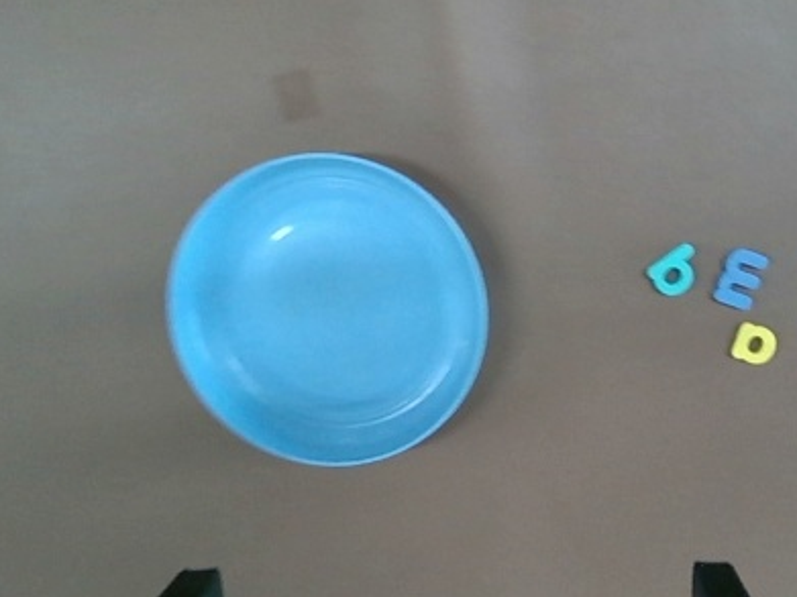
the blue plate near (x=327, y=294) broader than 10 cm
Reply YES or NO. YES
